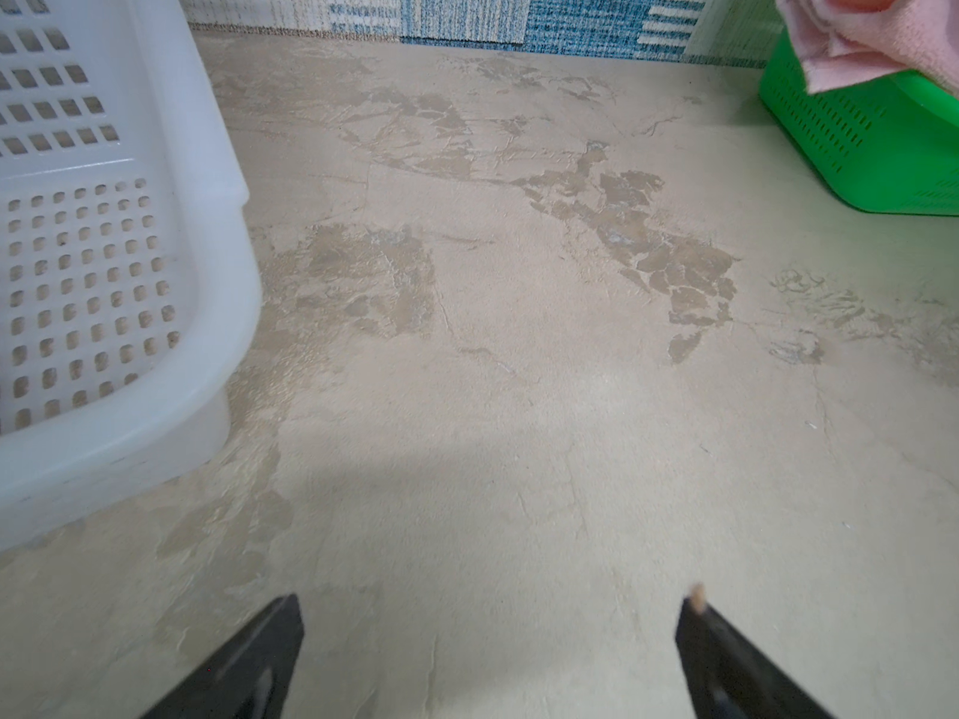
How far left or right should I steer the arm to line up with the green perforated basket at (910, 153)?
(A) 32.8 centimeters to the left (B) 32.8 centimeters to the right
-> B
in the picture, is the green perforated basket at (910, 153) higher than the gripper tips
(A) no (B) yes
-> B
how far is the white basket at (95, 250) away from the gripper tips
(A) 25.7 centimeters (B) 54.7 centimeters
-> A
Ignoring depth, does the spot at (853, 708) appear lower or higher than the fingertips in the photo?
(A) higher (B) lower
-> B
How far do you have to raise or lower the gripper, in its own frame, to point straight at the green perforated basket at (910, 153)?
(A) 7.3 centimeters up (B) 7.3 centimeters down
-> A
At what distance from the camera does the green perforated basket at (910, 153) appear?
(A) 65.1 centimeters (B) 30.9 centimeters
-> B
